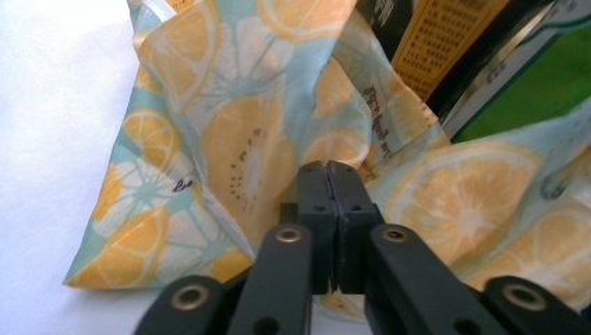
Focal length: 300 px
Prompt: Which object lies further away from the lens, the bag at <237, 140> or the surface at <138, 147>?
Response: surface at <138, 147>

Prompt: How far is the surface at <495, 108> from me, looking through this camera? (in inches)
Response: 3.6

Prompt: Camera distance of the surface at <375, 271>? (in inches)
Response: 2.6

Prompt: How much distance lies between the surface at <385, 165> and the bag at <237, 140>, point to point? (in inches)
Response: 2.0

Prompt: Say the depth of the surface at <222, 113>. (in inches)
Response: 3.6

